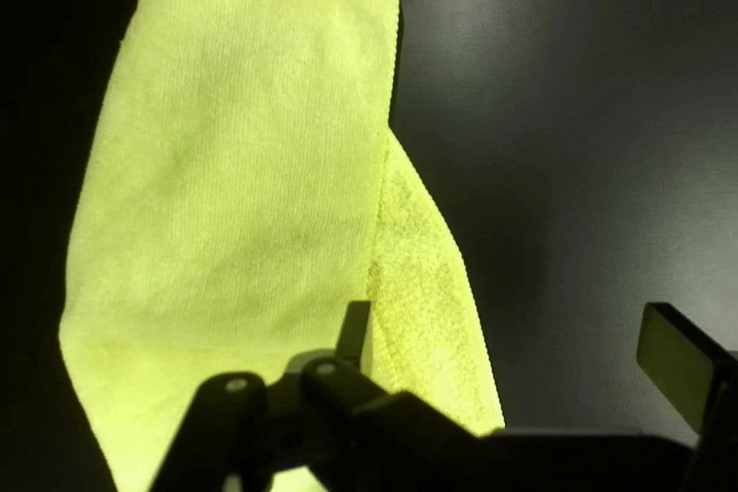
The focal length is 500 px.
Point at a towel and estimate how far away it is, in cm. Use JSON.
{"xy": [257, 219], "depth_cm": 22.2}
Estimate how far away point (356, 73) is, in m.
0.222
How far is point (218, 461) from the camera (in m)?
0.085
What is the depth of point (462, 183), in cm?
23.3
